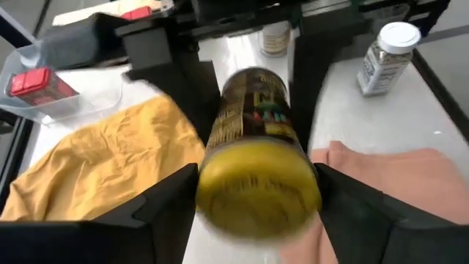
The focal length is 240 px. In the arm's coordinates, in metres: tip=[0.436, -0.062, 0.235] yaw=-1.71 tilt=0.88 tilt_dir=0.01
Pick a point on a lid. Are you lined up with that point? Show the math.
Lid: at (256, 186)
Spot straight below the gripper: (257, 175)
Error right in the image ≈ 0.001 m
Error up in the image ≈ -0.013 m
Image right, in the arm's axes = (cos(yaw), sin(yaw)) = (cos(-1.71), sin(-1.71)) = (-0.139, -0.990)
Image up, in the arm's axes = (-sin(yaw), cos(yaw)) = (0.990, -0.139)
Move = error right × image right + error up × image up = 0.001 × (-0.139, -0.990) + (-0.013) × (0.990, -0.139) = (-0.013, 0.001) m
Target = tip + move = (0.436, -0.062) + (-0.013, 0.001) = (0.423, -0.061) m
Length of the move = √((-0.013)² + 0.001²) = 0.013 m
Lined up (within 0.02 m)? 0.013 < 0.02, so yes
